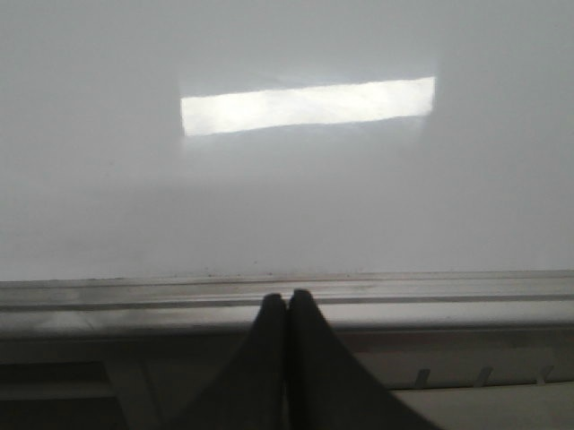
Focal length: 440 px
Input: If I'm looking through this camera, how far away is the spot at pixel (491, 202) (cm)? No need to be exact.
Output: 20 centimeters
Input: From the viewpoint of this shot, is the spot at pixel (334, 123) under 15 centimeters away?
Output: No
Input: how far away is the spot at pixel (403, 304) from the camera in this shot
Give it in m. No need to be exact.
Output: 0.19 meters
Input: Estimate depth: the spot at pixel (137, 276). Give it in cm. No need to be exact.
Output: 18 centimeters
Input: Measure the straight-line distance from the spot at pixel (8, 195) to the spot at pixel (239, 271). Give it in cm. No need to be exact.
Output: 10 centimeters
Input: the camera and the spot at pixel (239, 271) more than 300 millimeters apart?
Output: No
